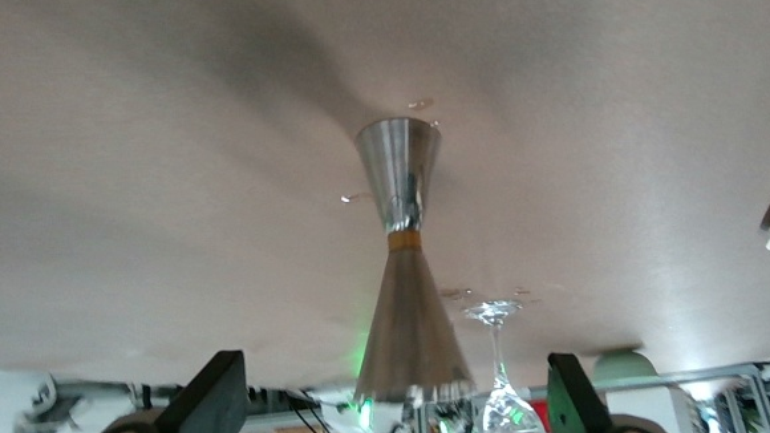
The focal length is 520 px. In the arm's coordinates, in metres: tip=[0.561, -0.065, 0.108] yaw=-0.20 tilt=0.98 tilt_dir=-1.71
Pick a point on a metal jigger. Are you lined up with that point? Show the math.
Metal jigger: pixel (414, 361)
Where the gripper would land if lowered vertically: (377, 104)
Offset right in the image ≈ 0.006 m
Offset up in the image ≈ -0.009 m
Image right, in the arm's axes = (cos(yaw), sin(yaw)) = (cos(-0.20), sin(-0.20)) = (0.980, -0.199)
Image up, in the arm's axes = (-sin(yaw), cos(yaw)) = (0.199, 0.980)
Move = offset right × image right + offset up × image up = 0.006 × (0.980, -0.199) + (-0.009) × (0.199, 0.980) = (0.004, -0.010) m
Goal = tip + move = (0.561, -0.065) + (0.004, -0.010) = (0.565, -0.075) m
Length of the move = √(0.004² + (-0.010)²) = 0.011 m
Lined up (within 0.02 m)? 0.011 < 0.02, so yes
